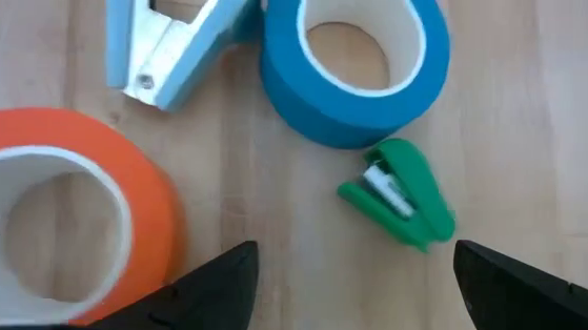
Input: If the picture loses rows of pixels from its bottom, does the pale blue staple remover near x=163, y=50 outlast the blue tape roll near x=345, y=116?
Output: yes
Input: Turn the picture upside down. Is the pale blue staple remover near x=163, y=50 now to the right or left of the blue tape roll near x=345, y=116?
Output: right
Input: If you cut out the pale blue staple remover near x=163, y=50 and the blue tape roll near x=345, y=116 and pasted them in a row keeping their left-to-right order, which would be leftmost, the pale blue staple remover near x=163, y=50 or the blue tape roll near x=345, y=116?
Output: the pale blue staple remover
